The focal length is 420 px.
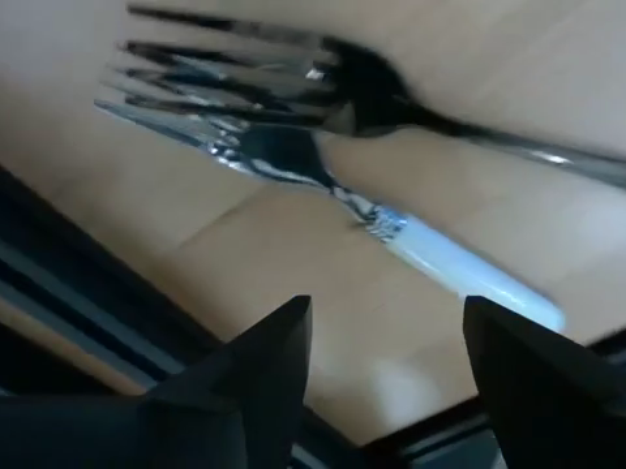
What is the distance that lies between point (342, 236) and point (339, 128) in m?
0.038

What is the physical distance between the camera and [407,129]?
0.120 m

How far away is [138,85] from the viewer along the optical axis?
11.5cm

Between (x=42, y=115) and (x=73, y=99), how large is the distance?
11 millimetres

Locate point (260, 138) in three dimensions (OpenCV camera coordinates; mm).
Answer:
(-15, -27, 121)

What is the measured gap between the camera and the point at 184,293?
15.6 centimetres

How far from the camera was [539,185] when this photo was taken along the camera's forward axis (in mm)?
131

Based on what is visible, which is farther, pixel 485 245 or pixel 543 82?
pixel 485 245

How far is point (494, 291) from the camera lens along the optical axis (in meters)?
0.146

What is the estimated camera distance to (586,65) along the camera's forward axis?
0.110 m

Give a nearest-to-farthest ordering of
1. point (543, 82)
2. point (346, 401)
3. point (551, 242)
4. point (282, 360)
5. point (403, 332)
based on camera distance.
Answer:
1. point (282, 360)
2. point (543, 82)
3. point (551, 242)
4. point (403, 332)
5. point (346, 401)

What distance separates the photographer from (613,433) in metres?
0.052

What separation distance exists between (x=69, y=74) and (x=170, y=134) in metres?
0.027

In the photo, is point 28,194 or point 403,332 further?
point 403,332

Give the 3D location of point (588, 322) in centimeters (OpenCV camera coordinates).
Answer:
(11.6, 3.7, 16.7)

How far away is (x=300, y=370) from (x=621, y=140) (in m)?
0.118

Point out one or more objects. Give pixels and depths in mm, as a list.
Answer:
- all-dark metal fork (475, 124): 119 mm
- cream-handled metal fork (357, 214): 137 mm

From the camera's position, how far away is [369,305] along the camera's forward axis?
161 millimetres
